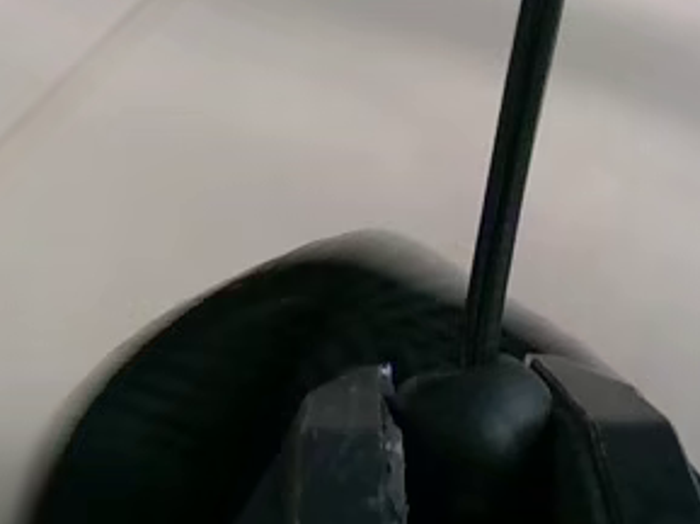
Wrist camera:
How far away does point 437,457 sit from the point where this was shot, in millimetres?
80 millimetres from the camera.
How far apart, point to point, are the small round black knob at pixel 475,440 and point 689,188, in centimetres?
That's roughly 26.3 centimetres.
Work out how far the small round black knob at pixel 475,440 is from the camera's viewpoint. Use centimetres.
It's 8.0 centimetres away.
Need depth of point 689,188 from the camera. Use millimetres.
It's about 319 millimetres away.
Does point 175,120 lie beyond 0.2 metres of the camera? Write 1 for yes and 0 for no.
1
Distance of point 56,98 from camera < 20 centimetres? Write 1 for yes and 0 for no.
0
